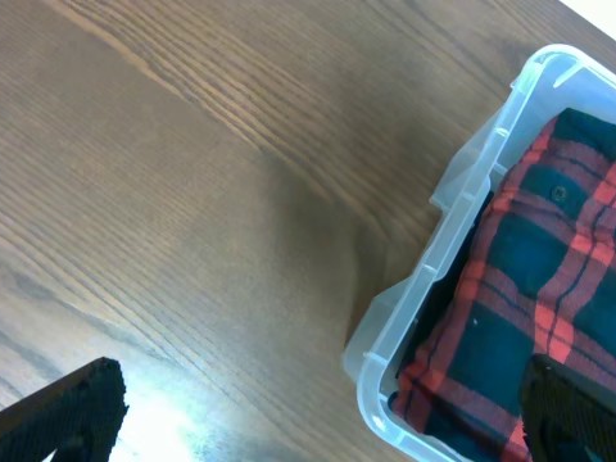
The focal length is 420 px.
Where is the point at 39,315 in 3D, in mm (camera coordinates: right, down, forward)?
(-203, 63, 314)

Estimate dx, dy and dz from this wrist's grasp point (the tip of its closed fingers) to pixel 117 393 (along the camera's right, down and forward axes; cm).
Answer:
(-4.4, 0.4, 0.2)

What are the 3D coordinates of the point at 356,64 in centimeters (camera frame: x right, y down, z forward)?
(4.6, -16.0, 40.0)

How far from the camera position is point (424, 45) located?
0.416 m

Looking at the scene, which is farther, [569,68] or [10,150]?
[10,150]

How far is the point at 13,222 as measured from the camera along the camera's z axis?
324 mm

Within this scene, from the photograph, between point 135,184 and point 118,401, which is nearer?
point 118,401

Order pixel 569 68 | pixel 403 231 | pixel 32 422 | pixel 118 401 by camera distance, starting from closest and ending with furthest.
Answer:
pixel 32 422 < pixel 118 401 < pixel 569 68 < pixel 403 231

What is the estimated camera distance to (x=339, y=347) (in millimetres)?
344

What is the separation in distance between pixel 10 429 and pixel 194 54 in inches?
14.54

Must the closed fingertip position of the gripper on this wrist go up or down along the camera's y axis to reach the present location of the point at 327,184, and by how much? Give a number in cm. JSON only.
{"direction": "up", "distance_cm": 7.5}

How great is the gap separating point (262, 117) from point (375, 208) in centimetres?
13.0

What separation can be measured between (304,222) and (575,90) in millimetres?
221

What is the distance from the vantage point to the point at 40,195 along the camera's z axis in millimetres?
331

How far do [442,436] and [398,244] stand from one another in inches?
6.46

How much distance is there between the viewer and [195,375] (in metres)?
0.322

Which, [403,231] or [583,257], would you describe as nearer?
[583,257]

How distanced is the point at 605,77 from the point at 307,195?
0.755 feet

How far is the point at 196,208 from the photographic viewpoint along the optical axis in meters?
0.348

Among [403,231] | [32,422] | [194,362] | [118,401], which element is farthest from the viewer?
[403,231]

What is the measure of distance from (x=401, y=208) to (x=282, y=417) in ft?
0.666

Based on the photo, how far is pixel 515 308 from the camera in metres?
0.272

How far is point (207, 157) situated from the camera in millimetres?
359

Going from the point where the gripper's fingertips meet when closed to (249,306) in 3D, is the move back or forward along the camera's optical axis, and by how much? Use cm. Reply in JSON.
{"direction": "forward", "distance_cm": 24.4}

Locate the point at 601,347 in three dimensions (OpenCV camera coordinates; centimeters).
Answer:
(19.2, 7.6, 26.8)

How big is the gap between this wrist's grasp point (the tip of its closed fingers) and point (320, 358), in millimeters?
254

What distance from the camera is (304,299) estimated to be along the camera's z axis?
1.139 ft
